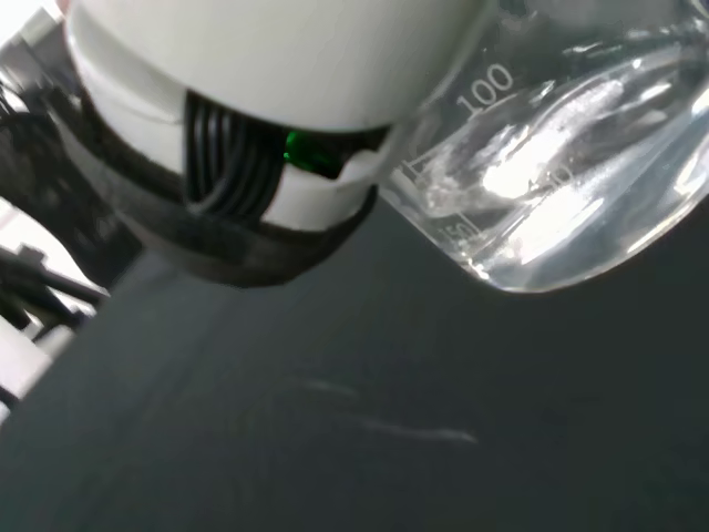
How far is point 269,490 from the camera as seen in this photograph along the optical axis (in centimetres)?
29.5

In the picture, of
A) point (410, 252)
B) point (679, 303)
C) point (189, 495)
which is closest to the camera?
point (679, 303)

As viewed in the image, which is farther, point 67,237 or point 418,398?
point 67,237

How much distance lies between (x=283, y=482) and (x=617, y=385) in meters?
0.15

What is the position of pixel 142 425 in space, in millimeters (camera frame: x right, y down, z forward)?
(-133, 98, 420)

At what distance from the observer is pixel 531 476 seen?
0.722 feet

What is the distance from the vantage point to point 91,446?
17.34 inches

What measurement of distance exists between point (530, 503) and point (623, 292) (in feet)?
0.30

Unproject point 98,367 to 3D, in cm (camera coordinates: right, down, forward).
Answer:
(-21.0, 8.1, 55.1)

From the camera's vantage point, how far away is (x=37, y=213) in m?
2.14

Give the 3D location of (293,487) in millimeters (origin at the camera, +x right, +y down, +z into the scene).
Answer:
(-27, 93, 287)

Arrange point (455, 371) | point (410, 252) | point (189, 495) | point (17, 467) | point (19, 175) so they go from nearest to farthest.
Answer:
1. point (455, 371)
2. point (189, 495)
3. point (410, 252)
4. point (17, 467)
5. point (19, 175)

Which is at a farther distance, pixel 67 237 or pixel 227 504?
pixel 67 237

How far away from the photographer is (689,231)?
10.33 inches

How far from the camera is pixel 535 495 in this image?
21.4 cm

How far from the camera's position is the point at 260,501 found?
293 millimetres

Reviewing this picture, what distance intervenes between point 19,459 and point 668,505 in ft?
1.50

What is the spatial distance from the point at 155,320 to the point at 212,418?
8.05 inches

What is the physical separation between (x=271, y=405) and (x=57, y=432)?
0.23m

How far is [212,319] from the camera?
1.589ft

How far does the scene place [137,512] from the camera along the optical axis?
0.35 metres

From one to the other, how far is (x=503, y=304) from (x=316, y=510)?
0.382ft

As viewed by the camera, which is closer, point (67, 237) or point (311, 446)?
point (311, 446)
